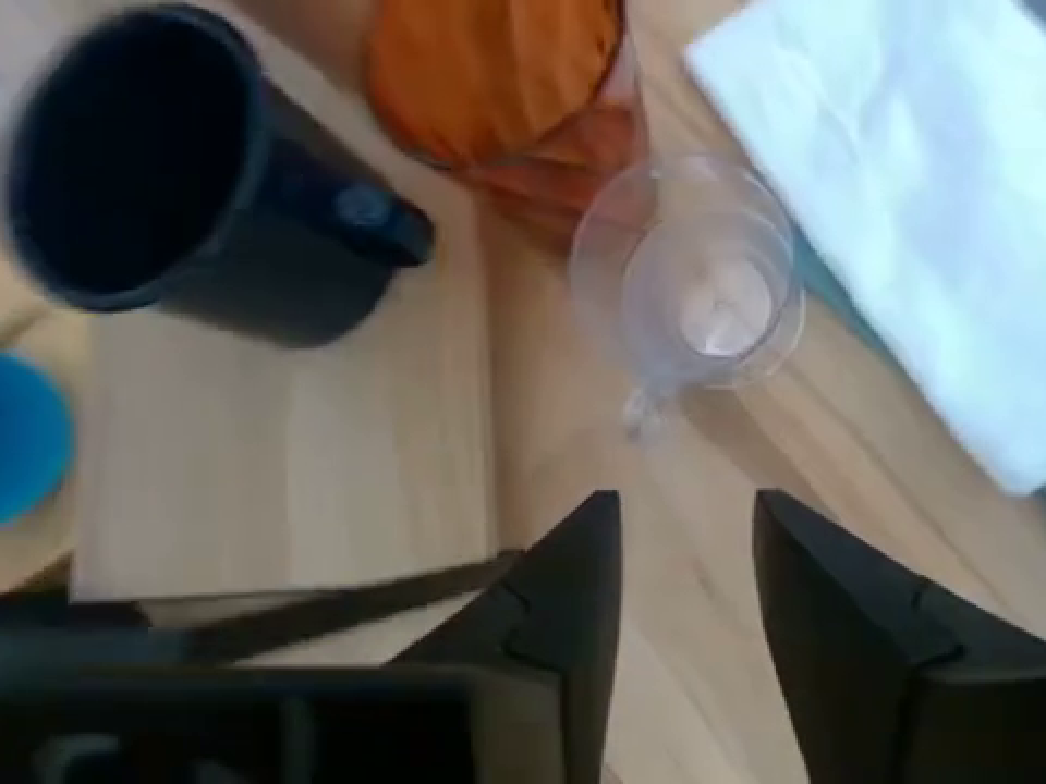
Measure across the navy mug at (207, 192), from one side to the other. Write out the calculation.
True size ≈ 8.8 cm
Edges: (92, 310), (293, 105)
Size in pixels = √((293 - 92)² + (310 - 105)²) = 287 px
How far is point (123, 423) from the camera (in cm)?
31.7
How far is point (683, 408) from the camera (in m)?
0.30
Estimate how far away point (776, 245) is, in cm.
30.0
